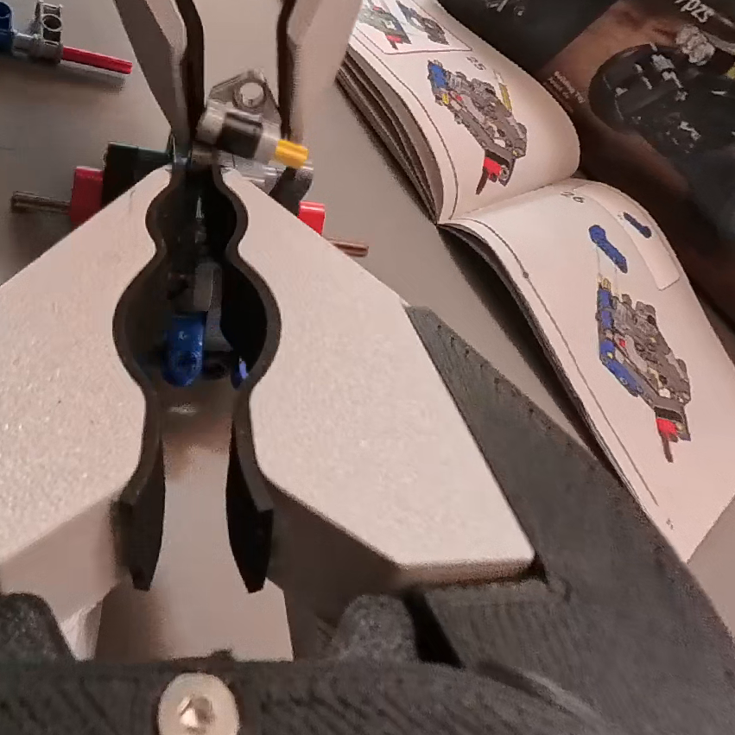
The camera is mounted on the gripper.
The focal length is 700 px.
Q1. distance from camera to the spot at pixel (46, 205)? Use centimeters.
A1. 16.9 cm

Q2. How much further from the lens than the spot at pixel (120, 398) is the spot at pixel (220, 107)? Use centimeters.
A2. 5.4 cm

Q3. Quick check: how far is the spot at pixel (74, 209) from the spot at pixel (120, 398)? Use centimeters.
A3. 11.5 cm

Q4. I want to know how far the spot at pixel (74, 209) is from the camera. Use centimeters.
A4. 17.0 cm

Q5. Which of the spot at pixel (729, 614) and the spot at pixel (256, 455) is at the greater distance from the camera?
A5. The spot at pixel (729, 614)

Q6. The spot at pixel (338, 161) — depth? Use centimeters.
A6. 25.4 cm

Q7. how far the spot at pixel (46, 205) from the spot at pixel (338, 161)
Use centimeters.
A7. 11.8 cm

